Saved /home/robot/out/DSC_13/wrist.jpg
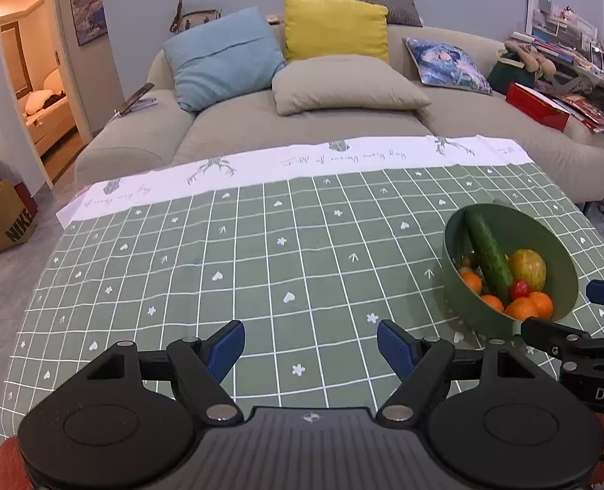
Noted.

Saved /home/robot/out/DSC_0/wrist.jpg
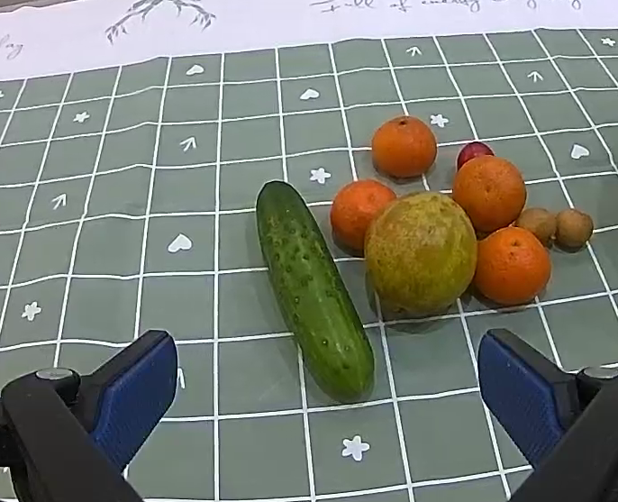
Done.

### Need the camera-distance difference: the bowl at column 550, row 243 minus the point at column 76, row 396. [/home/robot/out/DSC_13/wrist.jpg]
10.0in

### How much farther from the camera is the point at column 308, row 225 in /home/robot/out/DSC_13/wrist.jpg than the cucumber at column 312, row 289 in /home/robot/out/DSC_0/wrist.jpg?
4.2in

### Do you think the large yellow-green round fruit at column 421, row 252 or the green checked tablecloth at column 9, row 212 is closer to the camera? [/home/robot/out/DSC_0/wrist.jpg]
The large yellow-green round fruit

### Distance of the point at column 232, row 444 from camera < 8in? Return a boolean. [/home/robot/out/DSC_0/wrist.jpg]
False

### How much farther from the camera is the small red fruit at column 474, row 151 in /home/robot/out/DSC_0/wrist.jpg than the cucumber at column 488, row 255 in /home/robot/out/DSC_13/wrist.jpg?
4.6in

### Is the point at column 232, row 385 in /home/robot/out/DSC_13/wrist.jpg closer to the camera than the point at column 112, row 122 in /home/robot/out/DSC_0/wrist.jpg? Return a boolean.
True

